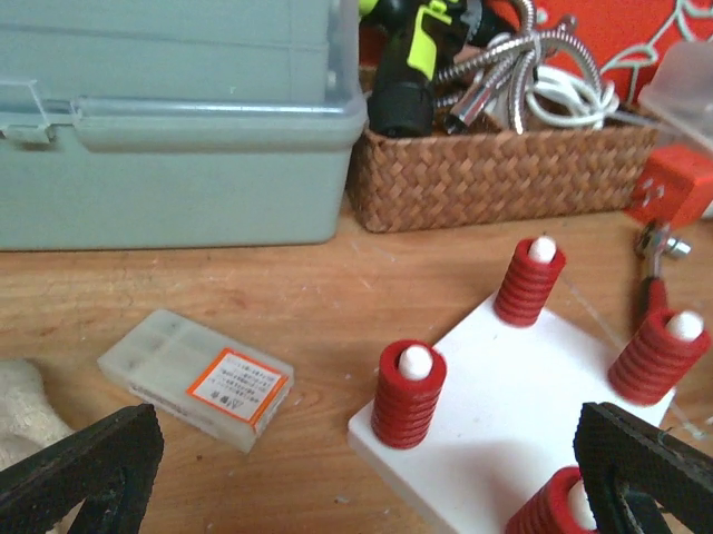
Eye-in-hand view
Distance of the white base plate at [500, 384] from the lens, in mm? Answer: 248
What depth would a depth sensor at the camera report for the grey toolbox at [167, 122], in mm? Answer: 247
Let me know the depth of the labelled plastic case at [198, 381]. Answer in mm. Answer: 231
What's the distance to point [344, 169] from the camera position, in mm? Answer: 299
